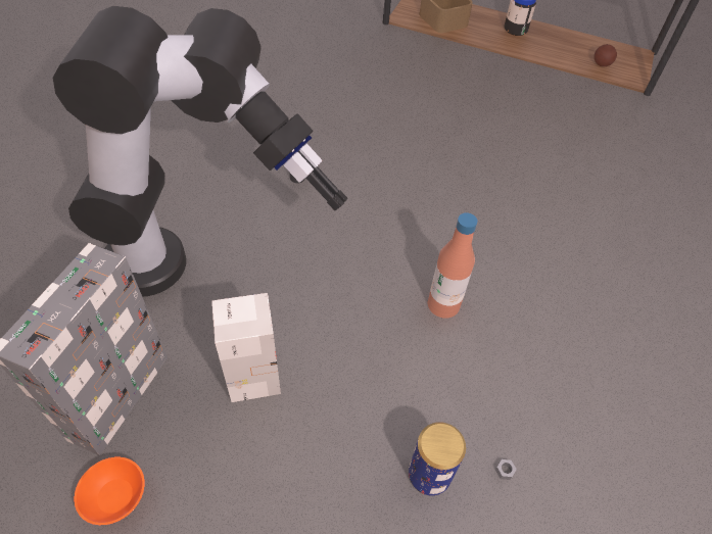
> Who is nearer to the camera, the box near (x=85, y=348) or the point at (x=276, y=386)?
the box near (x=85, y=348)
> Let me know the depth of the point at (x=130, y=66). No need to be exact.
about 73 cm
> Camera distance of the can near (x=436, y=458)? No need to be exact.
about 80 cm
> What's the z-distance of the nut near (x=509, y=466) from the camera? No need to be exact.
about 91 cm
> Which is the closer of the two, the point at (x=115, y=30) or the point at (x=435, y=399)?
the point at (x=115, y=30)
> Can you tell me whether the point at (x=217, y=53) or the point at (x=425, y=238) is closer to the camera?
the point at (x=217, y=53)
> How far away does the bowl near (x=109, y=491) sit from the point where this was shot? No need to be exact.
about 87 cm
